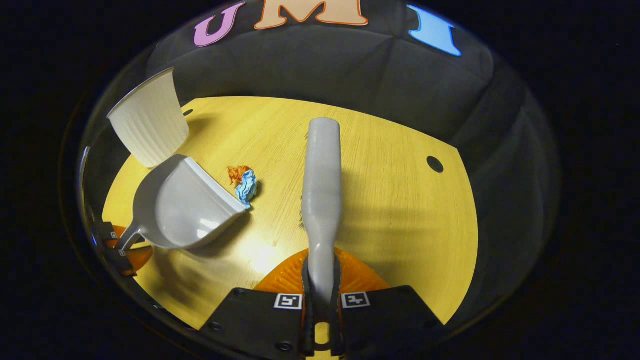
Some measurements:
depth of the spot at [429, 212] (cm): 26.2
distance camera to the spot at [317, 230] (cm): 10.5
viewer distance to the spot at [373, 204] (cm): 25.8
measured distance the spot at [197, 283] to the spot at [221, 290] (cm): 5.0
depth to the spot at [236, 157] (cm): 27.6
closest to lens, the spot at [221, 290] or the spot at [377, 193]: spot at [221, 290]
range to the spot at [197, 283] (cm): 17.3
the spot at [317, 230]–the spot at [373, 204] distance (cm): 17.9
